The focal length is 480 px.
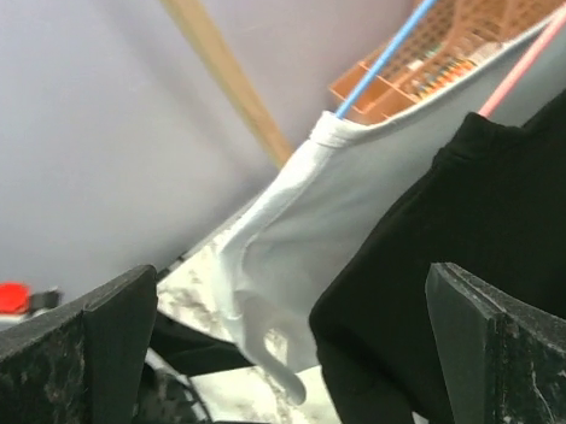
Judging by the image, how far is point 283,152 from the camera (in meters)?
0.52

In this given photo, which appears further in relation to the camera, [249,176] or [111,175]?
[249,176]

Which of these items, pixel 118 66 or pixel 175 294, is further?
pixel 175 294

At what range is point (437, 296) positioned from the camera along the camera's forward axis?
0.442 ft

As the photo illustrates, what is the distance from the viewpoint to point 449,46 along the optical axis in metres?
0.72

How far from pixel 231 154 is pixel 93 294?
645 mm

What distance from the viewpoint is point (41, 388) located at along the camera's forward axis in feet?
0.28

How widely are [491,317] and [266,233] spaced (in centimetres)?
16.8

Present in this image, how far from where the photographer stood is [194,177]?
2.436 feet

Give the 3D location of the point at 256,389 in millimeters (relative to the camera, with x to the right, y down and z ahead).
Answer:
(-35, 237, 635)

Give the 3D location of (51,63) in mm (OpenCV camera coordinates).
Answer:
(-255, -164, 537)

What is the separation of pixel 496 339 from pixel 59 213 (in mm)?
660

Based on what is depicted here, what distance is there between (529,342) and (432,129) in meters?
0.19

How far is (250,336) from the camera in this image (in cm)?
28.8

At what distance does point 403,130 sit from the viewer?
246mm

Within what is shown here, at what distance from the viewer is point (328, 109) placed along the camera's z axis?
803 millimetres
